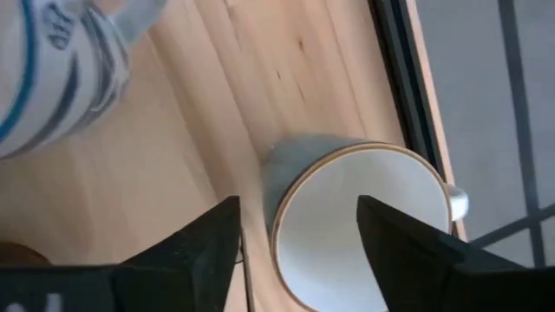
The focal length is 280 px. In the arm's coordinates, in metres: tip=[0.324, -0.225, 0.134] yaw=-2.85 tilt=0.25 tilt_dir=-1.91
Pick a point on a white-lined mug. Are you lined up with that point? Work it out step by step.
White-lined mug: at (324, 169)
Going straight down, the gripper lands at: (286, 184)
Gap right in the picture ≈ 0.019 m
Gap up in the picture ≈ 0.007 m
Picture right, in the arm's axes = (cos(yaw), sin(yaw)) = (cos(-2.85), sin(-2.85)) = (-0.958, -0.287)
Picture up, in the arm's axes = (-sin(yaw), cos(yaw)) = (0.287, -0.958)
Move = gap right × picture right + gap up × picture up = 0.019 × (-0.958, -0.287) + 0.007 × (0.287, -0.958) = (-0.016, -0.012) m
Target = tip + move = (0.324, -0.225) + (-0.016, -0.012) = (0.308, -0.237) m
Distance to move = √((-0.016)² + (-0.012)²) = 0.02000 m
Lined up (within 0.02 m)? 0.02000 ≥ 0.02, so no
